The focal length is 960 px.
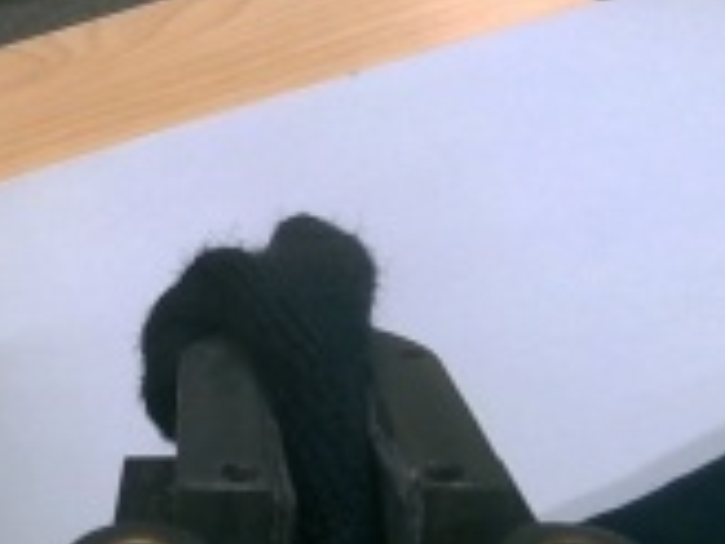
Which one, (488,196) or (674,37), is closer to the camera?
(488,196)

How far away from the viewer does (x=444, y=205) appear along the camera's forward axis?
0.359m

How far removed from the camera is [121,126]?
403 mm

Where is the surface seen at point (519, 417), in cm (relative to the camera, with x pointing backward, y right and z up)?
(-31.3, 4.9, -4.7)

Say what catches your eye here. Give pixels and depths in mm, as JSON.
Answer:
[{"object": "knit", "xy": [285, 342], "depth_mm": 97}]

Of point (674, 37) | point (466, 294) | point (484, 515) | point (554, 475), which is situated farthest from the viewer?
point (674, 37)

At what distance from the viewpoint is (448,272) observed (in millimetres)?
343

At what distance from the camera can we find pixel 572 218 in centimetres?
35.8

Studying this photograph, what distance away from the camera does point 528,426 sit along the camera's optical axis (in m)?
0.311

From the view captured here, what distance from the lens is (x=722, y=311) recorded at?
33.8 cm

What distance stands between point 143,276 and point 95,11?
3.547 ft

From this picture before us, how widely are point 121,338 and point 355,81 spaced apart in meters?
0.144

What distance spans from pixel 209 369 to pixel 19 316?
0.250 m

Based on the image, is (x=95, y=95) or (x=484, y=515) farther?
(x=95, y=95)

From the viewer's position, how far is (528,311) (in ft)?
1.099

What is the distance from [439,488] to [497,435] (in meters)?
0.234

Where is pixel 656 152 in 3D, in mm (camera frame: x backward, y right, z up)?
(-376, 105, 42)

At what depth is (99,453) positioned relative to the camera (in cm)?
29.8
